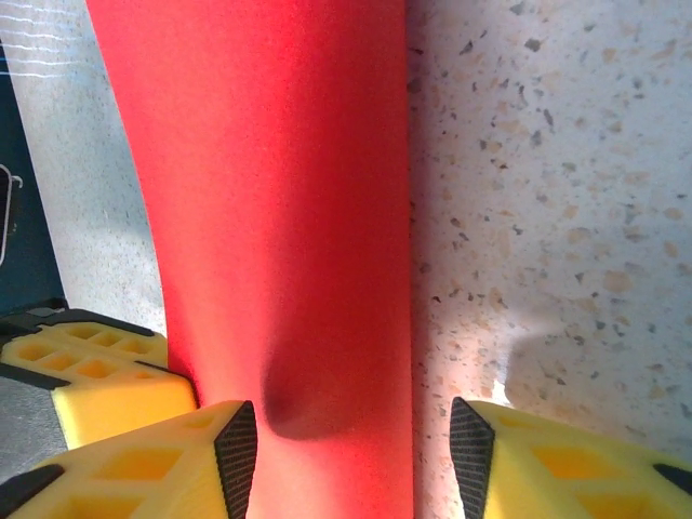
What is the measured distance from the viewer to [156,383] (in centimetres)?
13.5

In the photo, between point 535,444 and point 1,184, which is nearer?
point 535,444

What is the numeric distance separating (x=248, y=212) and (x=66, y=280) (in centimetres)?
59.3

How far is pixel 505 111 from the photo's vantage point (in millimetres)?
83

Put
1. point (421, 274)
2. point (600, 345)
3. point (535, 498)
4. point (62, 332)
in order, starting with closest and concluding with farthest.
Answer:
point (535, 498)
point (600, 345)
point (421, 274)
point (62, 332)

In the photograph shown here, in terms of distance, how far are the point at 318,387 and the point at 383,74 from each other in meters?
0.070

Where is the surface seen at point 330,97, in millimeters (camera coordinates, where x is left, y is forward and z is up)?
(3, 80, 32)

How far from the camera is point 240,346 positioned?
4.32 inches

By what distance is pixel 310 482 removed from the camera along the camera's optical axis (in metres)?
0.113

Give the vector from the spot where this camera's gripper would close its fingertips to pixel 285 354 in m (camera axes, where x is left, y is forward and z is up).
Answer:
(0.016, 0.008, 0.013)

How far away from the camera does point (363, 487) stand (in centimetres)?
10.9

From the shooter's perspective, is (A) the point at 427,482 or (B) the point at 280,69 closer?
(B) the point at 280,69

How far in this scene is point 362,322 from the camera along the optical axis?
0.309ft

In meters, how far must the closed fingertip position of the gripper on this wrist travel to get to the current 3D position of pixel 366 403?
0.008

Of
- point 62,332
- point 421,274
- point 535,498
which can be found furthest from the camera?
point 62,332

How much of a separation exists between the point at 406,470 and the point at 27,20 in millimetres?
509

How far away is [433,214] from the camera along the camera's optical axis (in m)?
0.101

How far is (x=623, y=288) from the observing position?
7.4 centimetres

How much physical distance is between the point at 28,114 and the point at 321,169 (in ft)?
1.961

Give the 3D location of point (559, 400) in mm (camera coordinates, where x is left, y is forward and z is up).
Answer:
(-44, 87, -28)

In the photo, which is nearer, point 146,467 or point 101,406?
point 146,467

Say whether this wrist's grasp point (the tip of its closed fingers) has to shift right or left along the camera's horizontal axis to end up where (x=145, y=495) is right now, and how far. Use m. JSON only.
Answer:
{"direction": "left", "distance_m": 0.028}

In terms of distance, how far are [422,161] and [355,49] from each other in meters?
0.031

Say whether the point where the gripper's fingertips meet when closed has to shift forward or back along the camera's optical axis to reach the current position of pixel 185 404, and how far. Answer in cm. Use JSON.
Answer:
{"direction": "forward", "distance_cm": 4.7}

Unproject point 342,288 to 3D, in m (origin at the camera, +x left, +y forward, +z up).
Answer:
(0.001, 0.092, -0.005)

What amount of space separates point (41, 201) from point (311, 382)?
0.645m

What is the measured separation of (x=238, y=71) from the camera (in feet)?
0.270
